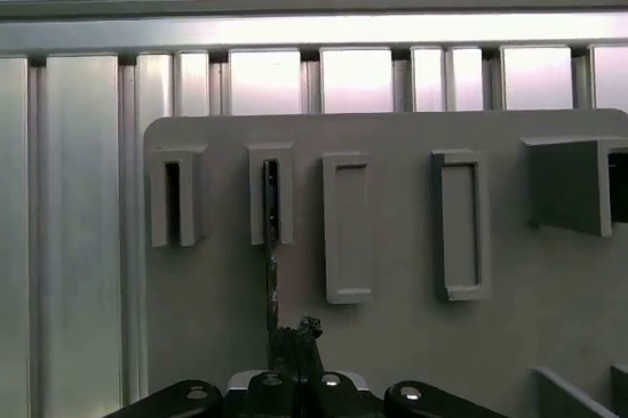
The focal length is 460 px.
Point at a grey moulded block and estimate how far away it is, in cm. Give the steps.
Pixel: (578, 176)
Edges: (575, 138), (575, 231)
Span in pixels = 231 - 138 = 93 px
Actual span ≈ 3.3 cm
Distance from the camera = focal length · actual span / span in pixels = 460 · 3.3 / 93 = 16.3 cm
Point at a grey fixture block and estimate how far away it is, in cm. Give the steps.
Pixel: (461, 206)
Edges: (459, 149), (464, 299)
Span in pixels = √((464 - 459)² + (299 - 149)²) = 150 px
Actual span ≈ 5.8 cm
Distance from the camera = focal length · actual span / span in pixels = 460 · 5.8 / 150 = 17.8 cm
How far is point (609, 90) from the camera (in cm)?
19.6
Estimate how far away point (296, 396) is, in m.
0.12
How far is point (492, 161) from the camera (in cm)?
18.8
